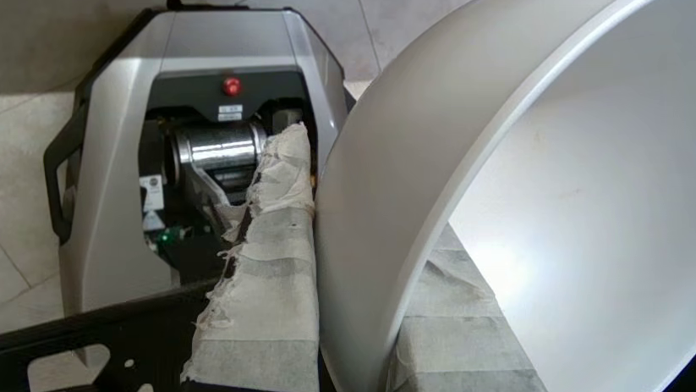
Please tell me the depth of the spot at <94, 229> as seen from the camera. 81.3 centimetres or so.
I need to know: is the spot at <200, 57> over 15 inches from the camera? Yes
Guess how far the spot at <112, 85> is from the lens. 77.5 centimetres or so.
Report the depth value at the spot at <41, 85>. Depth: 93.5 centimetres.
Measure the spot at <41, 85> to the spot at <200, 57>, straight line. Around 34.3 centimetres, point to point.
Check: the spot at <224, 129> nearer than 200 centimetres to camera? Yes
